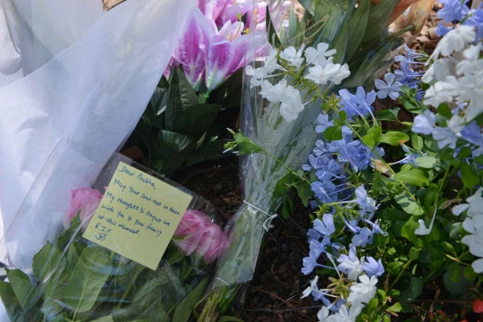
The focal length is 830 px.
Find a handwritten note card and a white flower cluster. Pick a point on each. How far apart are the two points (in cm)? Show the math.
Handwritten note card: pixel (138, 216), depth ≈ 78.9 cm
White flower cluster: pixel (297, 62), depth ≈ 70.6 cm
Offset across the image ≈ 20.0 cm
Depth offset = 78.9 − 70.6 = 8.3 cm
Total distance = √(offset across the image² + depth offset²) = √(20.0² + 8.3²) = 21.7 cm
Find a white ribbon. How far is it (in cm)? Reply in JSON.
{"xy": [268, 219], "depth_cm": 83.3}
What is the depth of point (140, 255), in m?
0.78
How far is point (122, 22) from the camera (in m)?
0.84
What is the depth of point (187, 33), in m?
0.87
